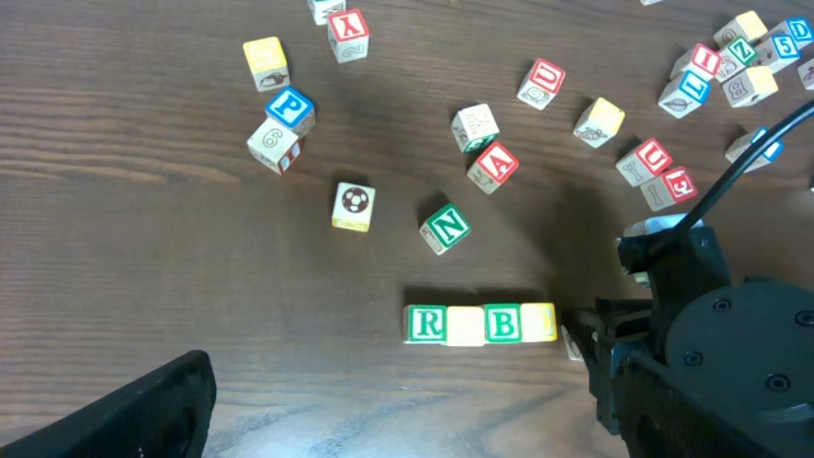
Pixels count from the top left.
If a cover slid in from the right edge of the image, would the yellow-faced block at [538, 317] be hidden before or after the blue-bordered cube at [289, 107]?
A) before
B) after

A

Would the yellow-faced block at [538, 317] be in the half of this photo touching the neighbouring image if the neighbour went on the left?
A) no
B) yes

A

